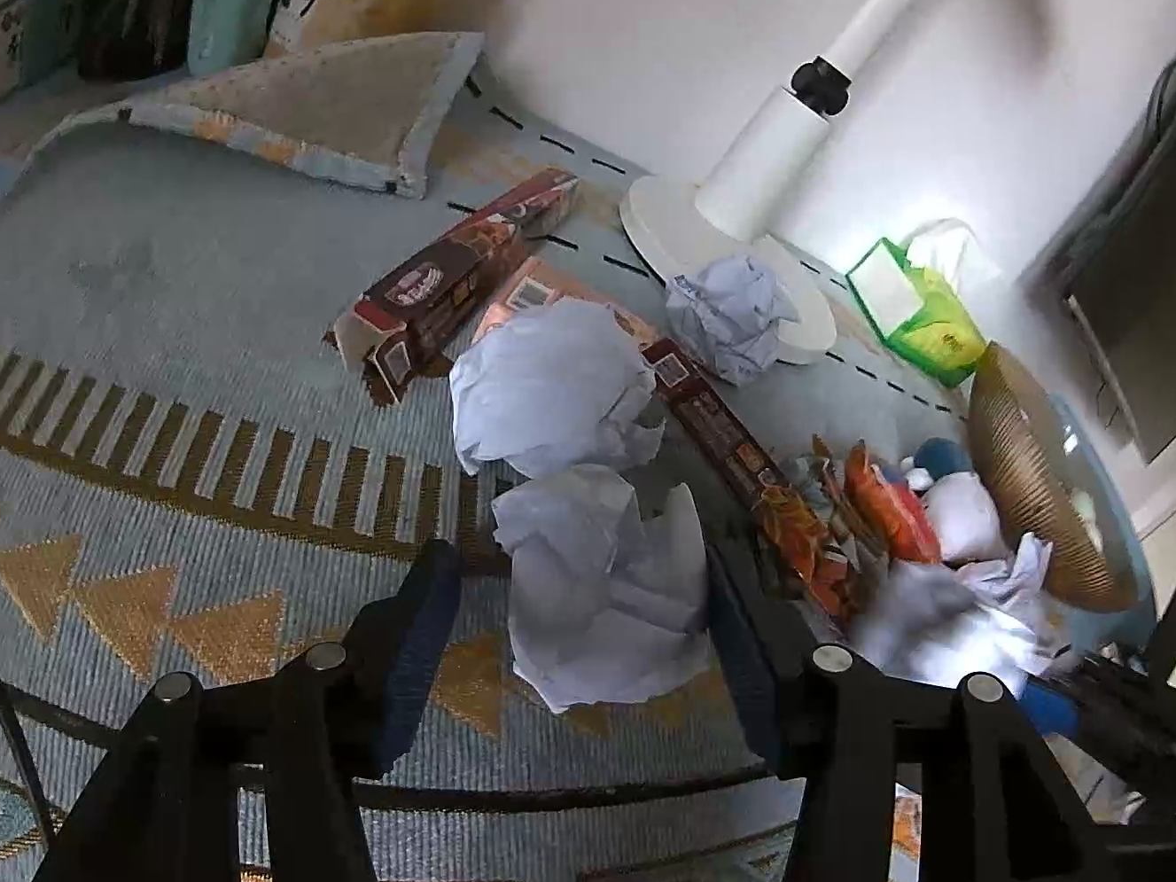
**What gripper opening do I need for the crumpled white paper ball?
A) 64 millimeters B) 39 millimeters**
B

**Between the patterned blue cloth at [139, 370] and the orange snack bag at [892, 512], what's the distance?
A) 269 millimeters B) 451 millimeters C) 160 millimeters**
A

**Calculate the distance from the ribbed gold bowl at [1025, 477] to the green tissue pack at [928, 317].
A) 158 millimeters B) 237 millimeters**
A

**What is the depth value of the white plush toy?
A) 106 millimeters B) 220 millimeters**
B

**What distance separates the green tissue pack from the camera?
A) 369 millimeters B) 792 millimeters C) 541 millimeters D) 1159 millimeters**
A

